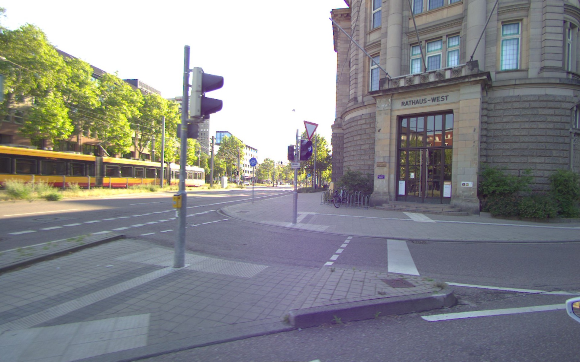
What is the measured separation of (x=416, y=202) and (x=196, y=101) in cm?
1487

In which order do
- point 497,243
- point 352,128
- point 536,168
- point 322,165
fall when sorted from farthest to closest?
point 322,165 > point 352,128 > point 536,168 > point 497,243

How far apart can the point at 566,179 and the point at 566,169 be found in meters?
0.46

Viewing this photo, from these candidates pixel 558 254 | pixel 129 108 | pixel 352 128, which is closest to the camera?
pixel 558 254

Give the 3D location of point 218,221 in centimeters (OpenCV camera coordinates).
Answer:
(-262, 129, 1052)

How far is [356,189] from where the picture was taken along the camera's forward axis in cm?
2107

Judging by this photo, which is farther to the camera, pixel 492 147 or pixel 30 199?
pixel 492 147

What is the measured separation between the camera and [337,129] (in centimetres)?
2868

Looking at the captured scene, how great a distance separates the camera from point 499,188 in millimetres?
14524

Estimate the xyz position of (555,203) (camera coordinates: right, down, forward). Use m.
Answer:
(12.54, 0.95, 14.19)

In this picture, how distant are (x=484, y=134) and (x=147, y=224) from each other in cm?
1717

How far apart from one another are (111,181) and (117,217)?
85.4ft

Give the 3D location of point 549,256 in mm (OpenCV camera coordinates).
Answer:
(5681, 1557, 6573)

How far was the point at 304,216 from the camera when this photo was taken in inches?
489

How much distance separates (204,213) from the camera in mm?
12582

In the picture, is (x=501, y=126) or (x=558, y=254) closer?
(x=558, y=254)

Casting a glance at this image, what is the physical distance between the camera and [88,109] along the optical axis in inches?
1679

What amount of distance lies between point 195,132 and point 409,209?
1397 centimetres

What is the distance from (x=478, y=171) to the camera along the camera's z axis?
603 inches

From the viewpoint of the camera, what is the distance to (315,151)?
66.3 meters

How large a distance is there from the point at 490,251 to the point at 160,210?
11.9 m

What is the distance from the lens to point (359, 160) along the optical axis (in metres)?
20.9
